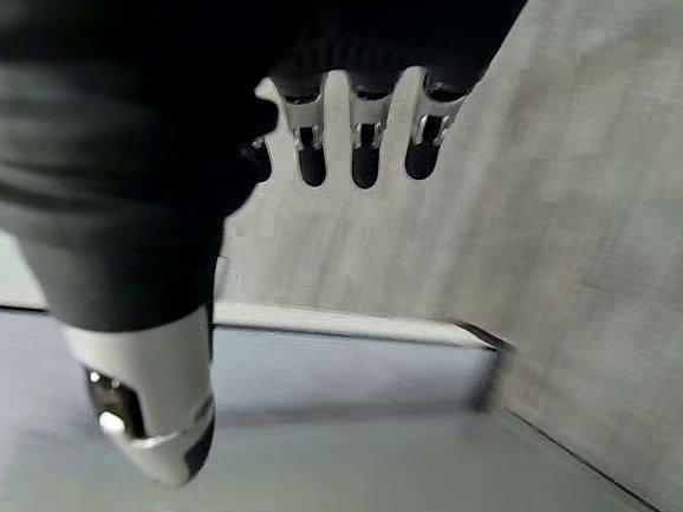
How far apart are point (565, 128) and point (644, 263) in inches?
13.02

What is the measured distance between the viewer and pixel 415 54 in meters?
0.069

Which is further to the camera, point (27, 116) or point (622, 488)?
point (622, 488)

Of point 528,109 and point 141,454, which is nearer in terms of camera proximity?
point 141,454

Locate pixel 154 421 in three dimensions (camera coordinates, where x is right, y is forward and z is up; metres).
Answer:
(-0.033, 0.063, -0.029)

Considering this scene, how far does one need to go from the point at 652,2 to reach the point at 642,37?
0.204ft

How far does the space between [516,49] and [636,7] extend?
10.57 inches

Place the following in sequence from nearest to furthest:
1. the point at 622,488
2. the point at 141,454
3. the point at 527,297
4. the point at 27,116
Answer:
1. the point at 27,116
2. the point at 141,454
3. the point at 622,488
4. the point at 527,297

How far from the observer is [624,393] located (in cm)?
63.4

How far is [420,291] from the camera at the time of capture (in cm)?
111.3

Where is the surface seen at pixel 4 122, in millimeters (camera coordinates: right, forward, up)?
(-38, 42, 15)

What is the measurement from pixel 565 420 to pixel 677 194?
0.436 meters

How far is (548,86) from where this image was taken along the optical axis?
86.6cm

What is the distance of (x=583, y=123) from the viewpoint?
78.2 centimetres

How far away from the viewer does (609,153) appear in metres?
0.728

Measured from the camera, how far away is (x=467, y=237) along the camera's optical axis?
0.991m

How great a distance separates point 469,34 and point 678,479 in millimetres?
781

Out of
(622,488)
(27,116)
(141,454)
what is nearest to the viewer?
(27,116)

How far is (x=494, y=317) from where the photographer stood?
872 millimetres

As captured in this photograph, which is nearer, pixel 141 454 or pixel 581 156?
pixel 141 454

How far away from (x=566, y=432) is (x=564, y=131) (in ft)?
1.986

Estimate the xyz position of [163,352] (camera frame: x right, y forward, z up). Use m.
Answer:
(-0.029, 0.060, -0.016)

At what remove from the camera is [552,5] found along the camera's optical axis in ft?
2.943
